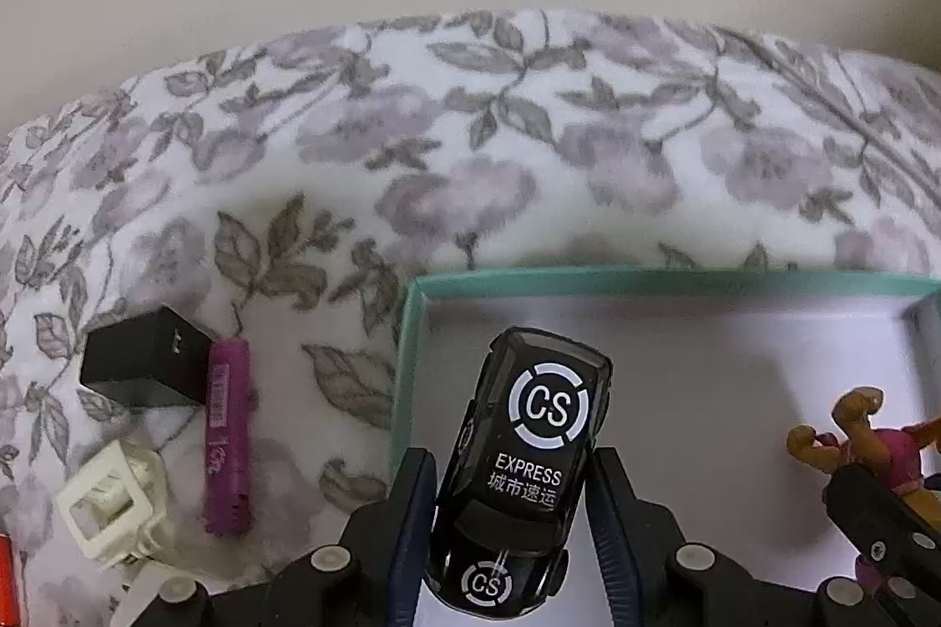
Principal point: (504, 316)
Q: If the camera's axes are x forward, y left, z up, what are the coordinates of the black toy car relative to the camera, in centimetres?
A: [10.2, -0.1, -3.2]
